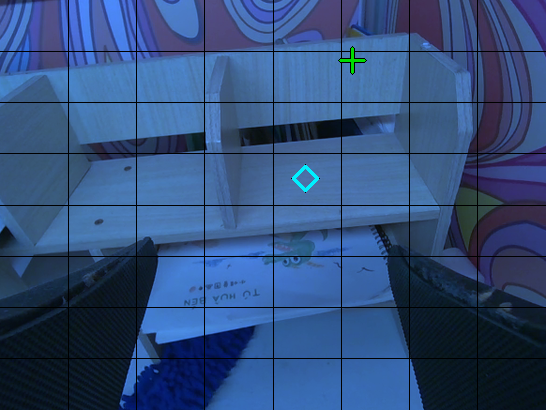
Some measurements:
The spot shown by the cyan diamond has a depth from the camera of 14.9 in.
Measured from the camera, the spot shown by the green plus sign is 14.7 in away.
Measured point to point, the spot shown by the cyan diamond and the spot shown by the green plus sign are 5.0 in apart.
